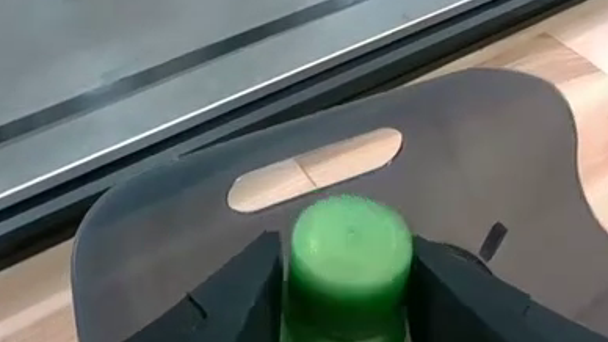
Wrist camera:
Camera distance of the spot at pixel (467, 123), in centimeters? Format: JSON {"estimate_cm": 15.5}
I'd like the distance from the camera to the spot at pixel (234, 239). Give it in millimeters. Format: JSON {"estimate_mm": 158}
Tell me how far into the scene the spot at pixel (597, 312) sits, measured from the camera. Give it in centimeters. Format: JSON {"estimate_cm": 18.8}
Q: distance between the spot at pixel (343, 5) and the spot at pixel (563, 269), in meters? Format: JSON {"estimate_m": 1.680}
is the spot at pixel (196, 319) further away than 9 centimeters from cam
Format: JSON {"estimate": false}
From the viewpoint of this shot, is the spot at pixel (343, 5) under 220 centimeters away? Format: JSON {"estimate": true}
